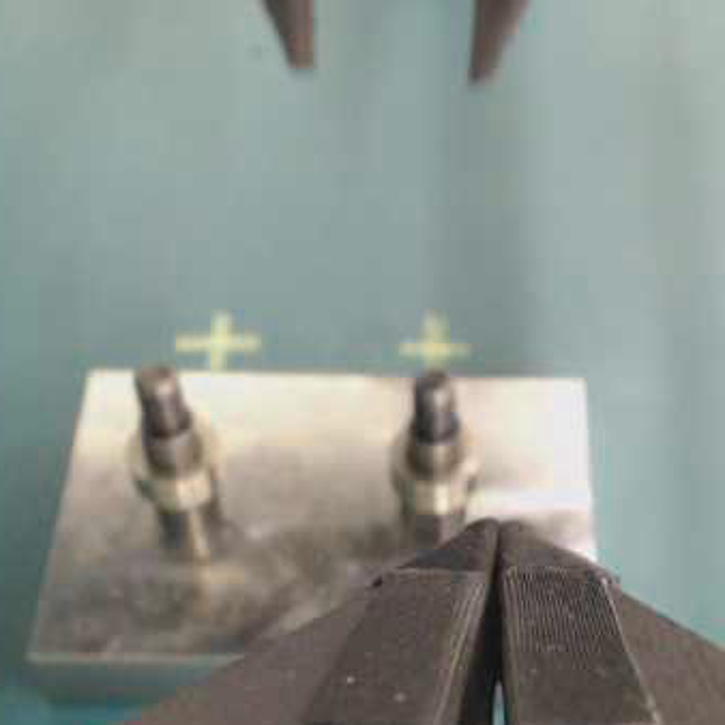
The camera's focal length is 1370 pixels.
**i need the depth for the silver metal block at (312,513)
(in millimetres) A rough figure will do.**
375 mm

